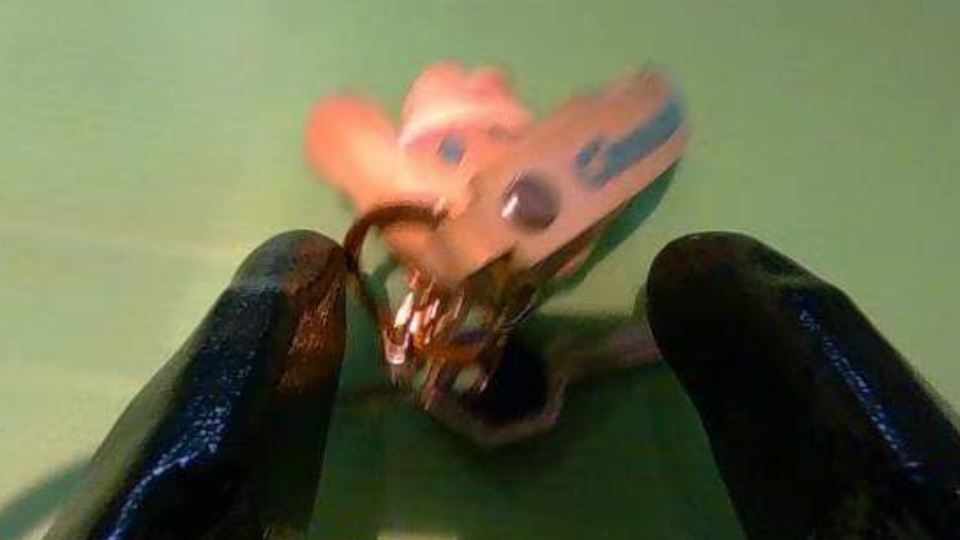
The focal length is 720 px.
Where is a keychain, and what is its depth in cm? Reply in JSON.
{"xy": [489, 198], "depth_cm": 9.7}
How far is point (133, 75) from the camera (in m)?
0.129
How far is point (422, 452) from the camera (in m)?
0.102
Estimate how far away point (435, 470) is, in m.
0.100
